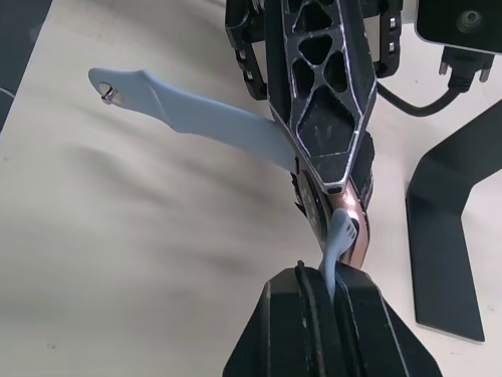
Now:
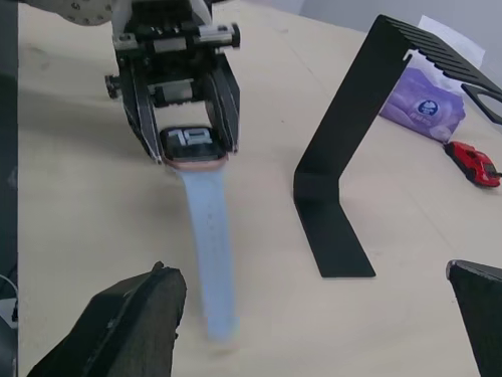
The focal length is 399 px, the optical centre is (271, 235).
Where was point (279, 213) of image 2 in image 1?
[382, 205]
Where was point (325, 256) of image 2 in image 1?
[426, 288]
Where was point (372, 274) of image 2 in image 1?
[481, 338]
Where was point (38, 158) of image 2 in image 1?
[81, 10]
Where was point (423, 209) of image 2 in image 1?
out of view
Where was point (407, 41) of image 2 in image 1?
out of view
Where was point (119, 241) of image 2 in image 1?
[154, 174]
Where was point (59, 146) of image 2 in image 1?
[117, 4]
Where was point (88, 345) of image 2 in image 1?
on the gripper
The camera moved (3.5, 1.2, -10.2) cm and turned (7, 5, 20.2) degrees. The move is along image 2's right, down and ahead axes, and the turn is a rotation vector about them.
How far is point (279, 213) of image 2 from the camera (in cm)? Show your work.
Same point in image 1: (382, 205)
Lens distortion: small
Corrected for the turn = (382, 205) rotated by (-7, -5, -20.2) degrees = (337, 223)
Parallax in x = 337 - 279 = 58 px
Pixels from centre = 337 - 271 = 66 px
Depth = (focal length * move right - pixels from centre * move ahead) / parallax = (399 * 3.5 - 66 * (-10.2)) / 58 = (1396.5 - (-673.2)) / 58 = 2069.7 / 58 = 35.7 cm
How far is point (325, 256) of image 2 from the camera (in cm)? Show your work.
Same point in image 1: (426, 288)
Lens distortion: small
Corrected for the turn = (426, 288) rotated by (-7, -5, -20.2) degrees = (407, 285)
Parallax in x = 407 - 325 = 82 px
Pixels from centre = 407 - 271 = 136 px
Depth = (focal length * move right - pixels from centre * move ahead) / parallax = (399 * 3.5 - 136 * (-10.2)) / 82 = (1396.5 - (-1387.2)) / 82 = 2783.7 / 82 = 33.9 cm
